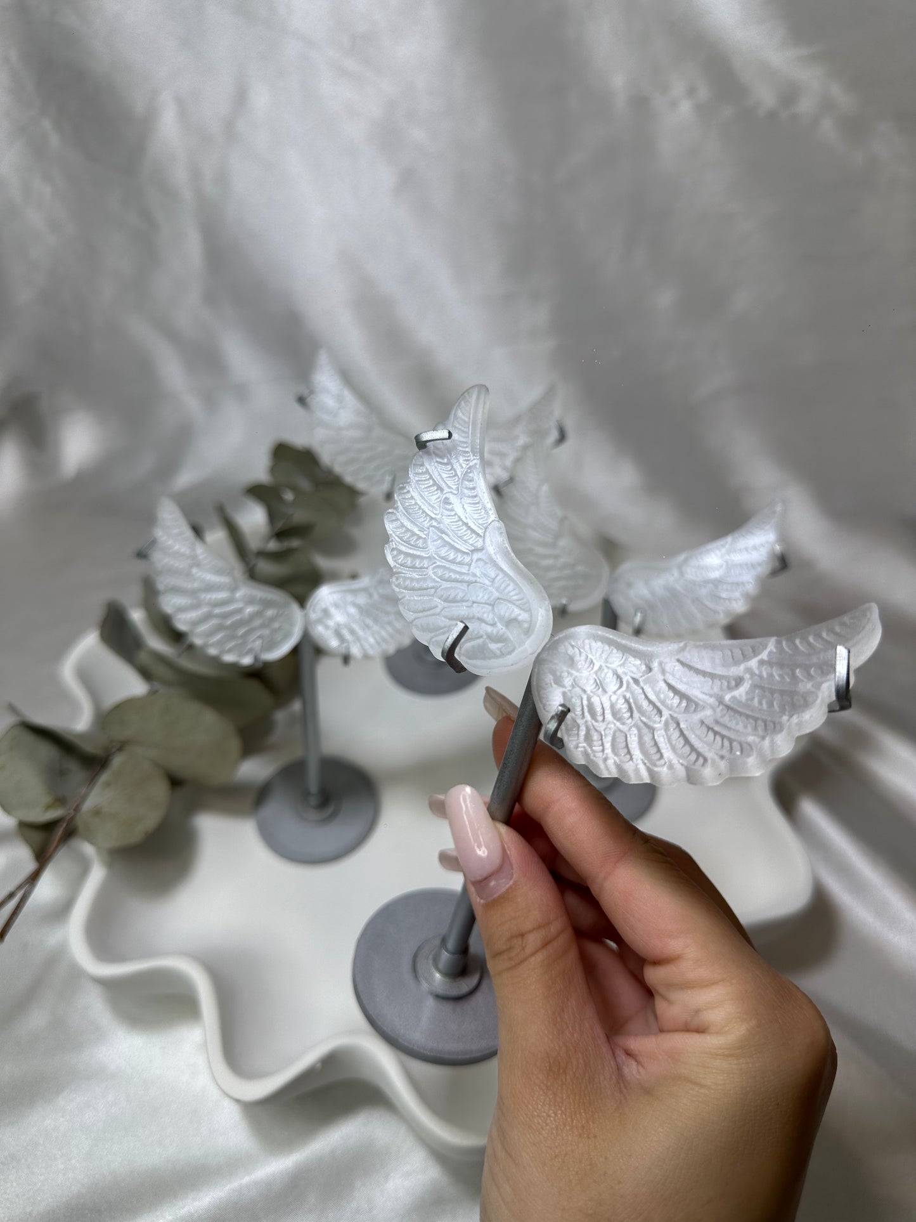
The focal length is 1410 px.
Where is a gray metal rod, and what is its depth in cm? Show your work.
Position in the image: (501, 815)
Opposite edges: (445, 974), (530, 681)
Size in the image = √((530 - 445)² + (974 - 681)²) = 305 px
Physical size ≈ 7.7 cm
Depth = focal length × physical size / size in the image = 1410 × 7.7 / 305 = 35.6 cm
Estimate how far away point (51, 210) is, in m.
0.606
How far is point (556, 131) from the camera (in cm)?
61.2
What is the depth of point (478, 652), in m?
0.326
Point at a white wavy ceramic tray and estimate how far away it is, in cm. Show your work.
Position in the image: (319, 913)
Opposite edges: (75, 925), (795, 839)
Size in the image = √((795 - 75)² + (925 - 839)²) = 725 px
Physical size ≈ 24.0 cm
Depth = focal length × physical size / size in the image = 1410 × 24.0 / 725 = 46.7 cm
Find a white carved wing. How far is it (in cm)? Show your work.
Position in the image: (693, 698)
Opposite edges: (541, 715), (873, 649)
Size in the image = √((873 - 541)² + (715 - 649)²) = 338 px
Physical size ≈ 7.4 cm
Depth = focal length × physical size / size in the image = 1410 × 7.4 / 338 = 30.9 cm
